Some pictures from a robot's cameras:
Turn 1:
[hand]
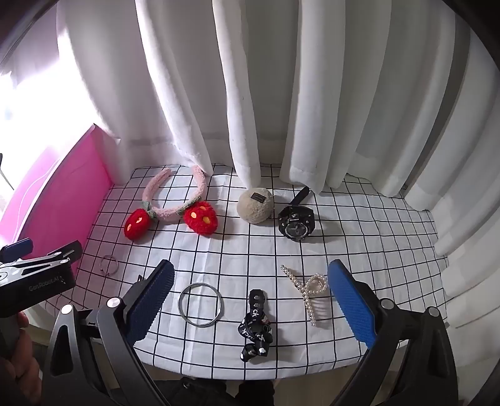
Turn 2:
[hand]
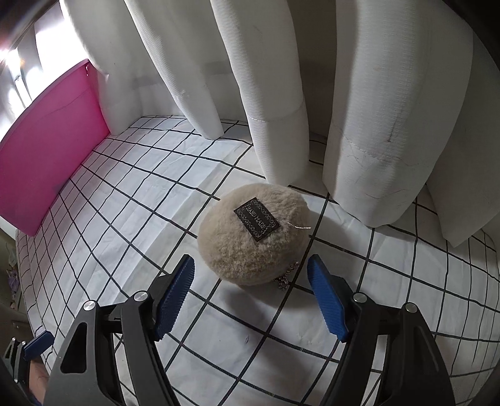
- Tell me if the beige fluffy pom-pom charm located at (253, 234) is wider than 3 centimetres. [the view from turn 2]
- yes
